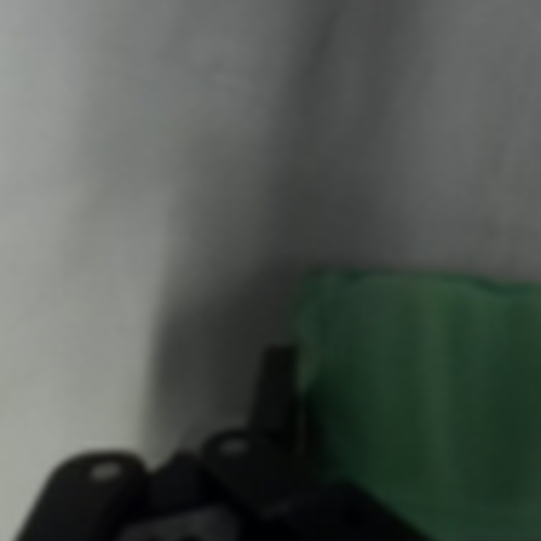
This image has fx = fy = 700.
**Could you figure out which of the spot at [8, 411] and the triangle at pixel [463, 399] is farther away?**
spot at [8, 411]

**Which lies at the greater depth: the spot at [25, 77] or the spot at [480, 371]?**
spot at [25, 77]

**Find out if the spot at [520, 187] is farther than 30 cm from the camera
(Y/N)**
N

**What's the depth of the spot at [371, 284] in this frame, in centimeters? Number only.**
16.4

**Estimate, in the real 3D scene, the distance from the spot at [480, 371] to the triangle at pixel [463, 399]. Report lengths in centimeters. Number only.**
0.8

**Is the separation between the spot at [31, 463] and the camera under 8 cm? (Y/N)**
N

